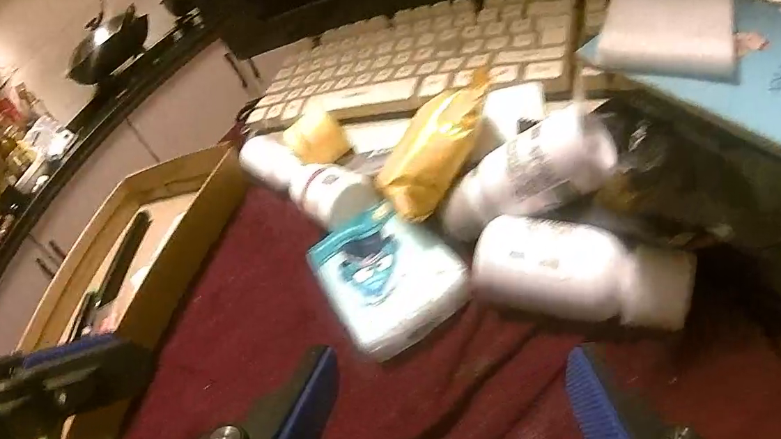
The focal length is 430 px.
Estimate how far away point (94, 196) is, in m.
0.763
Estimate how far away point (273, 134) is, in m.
0.344
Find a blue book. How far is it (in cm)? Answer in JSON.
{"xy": [771, 86], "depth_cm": 16.0}
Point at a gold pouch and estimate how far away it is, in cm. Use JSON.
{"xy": [437, 148], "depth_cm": 18.6}
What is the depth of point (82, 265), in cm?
31.8
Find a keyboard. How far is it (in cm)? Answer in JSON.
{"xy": [416, 65], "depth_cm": 29.6}
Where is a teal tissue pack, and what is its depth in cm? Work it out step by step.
Position in the image: (389, 288)
Opposite edges: (333, 311), (442, 242)
Span in the image = √((442 − 333)² + (311 − 242)²) = 129 px
Real span ≈ 5.8 cm
Distance from the camera = focal length × real span ÷ span in the image = 430 × 5.8 ÷ 129 = 19.3 cm
